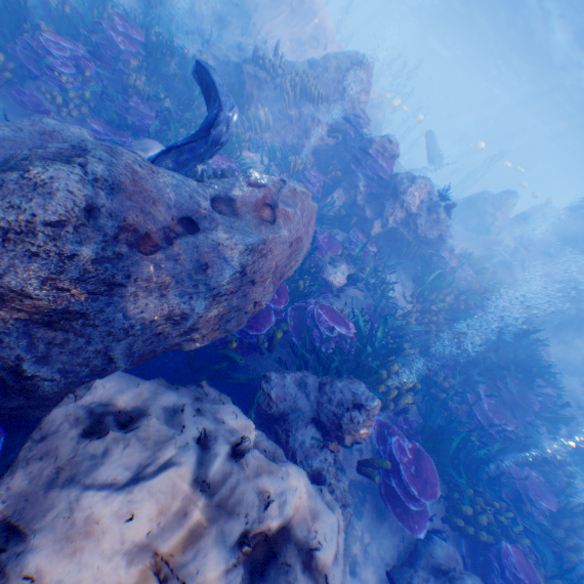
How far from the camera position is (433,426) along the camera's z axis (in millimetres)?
8154

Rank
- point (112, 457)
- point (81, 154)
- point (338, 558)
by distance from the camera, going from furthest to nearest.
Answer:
point (81, 154), point (338, 558), point (112, 457)

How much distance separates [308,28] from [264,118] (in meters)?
10.9

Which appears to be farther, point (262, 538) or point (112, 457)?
point (262, 538)

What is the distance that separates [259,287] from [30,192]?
127 inches

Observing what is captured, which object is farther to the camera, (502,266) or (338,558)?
(502,266)

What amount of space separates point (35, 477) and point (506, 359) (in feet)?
35.2

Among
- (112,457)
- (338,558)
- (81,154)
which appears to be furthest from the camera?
(81,154)

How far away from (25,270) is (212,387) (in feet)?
6.69

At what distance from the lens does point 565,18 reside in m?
19.0

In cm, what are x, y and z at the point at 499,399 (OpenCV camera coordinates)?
(530, 273, 868)

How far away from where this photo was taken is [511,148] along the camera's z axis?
45298mm

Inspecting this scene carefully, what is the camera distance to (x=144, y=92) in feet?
28.1

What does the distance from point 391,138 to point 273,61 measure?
17.5 ft

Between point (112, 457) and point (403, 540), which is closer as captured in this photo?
point (112, 457)

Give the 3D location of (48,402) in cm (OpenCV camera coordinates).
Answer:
(-257, 116, 338)

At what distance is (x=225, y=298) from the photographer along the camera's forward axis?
4.68 metres

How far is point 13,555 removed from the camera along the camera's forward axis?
5.90 ft

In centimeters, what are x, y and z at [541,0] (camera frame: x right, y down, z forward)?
(1439, -1689, 1922)

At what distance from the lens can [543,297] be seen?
16844mm

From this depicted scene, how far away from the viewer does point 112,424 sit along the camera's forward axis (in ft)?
7.41

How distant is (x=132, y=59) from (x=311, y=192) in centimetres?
605

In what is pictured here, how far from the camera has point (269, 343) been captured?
21.5ft
